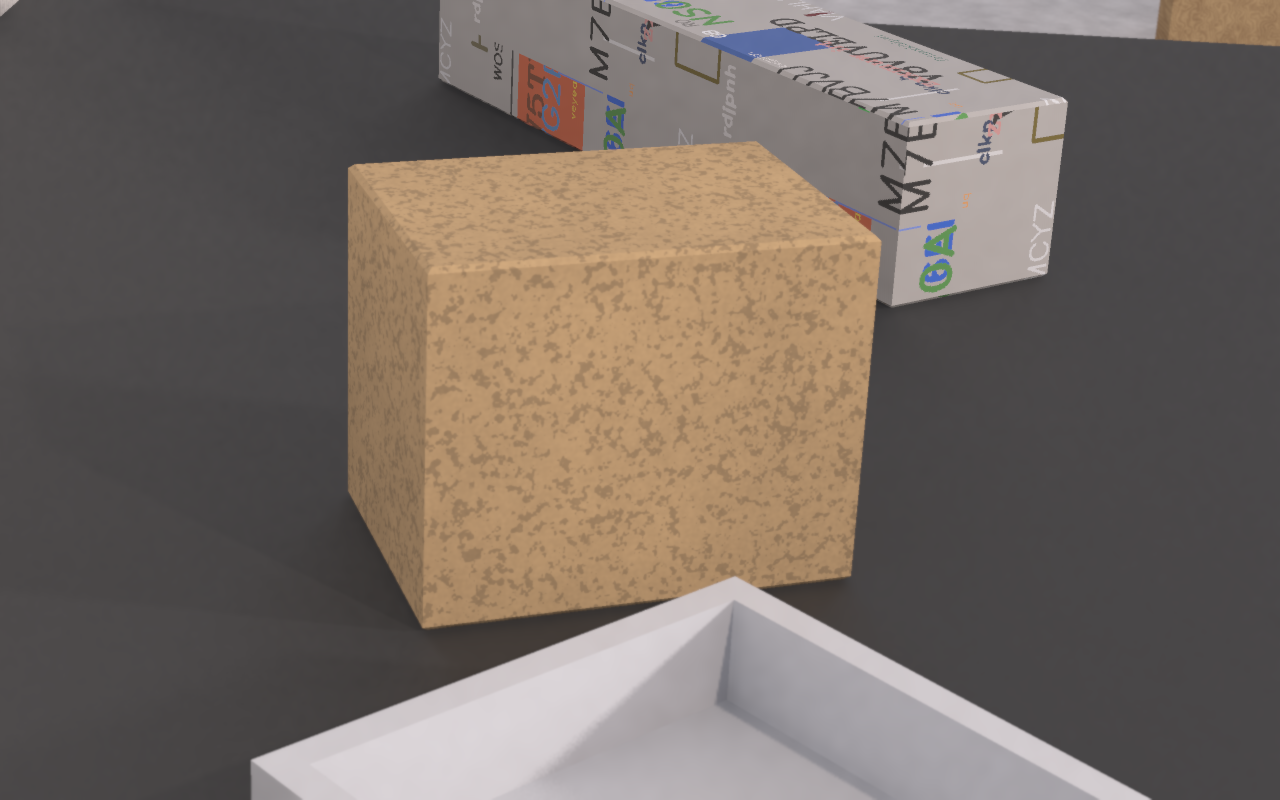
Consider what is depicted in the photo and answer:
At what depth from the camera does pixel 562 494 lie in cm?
34.6

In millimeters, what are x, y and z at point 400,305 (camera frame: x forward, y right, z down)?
(342, -34, -13)

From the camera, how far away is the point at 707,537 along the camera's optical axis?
0.357 m

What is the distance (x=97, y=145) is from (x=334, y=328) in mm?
124

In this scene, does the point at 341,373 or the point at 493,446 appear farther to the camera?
the point at 341,373

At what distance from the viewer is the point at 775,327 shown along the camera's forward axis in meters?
0.347

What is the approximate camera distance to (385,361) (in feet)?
1.163

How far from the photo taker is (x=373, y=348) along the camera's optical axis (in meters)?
0.361

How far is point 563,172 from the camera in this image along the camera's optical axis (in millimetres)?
367

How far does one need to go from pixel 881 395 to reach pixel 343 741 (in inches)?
6.93

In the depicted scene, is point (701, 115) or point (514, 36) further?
point (514, 36)

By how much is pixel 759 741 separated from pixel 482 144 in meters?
0.272

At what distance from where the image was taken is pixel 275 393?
42.4 cm

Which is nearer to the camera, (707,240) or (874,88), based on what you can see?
(707,240)

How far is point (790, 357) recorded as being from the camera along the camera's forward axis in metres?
0.350

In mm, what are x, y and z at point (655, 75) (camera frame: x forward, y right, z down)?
(531, 3, -71)

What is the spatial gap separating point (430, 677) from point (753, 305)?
6.9cm

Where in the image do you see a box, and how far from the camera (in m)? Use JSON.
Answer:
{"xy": [805, 99], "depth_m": 0.488}
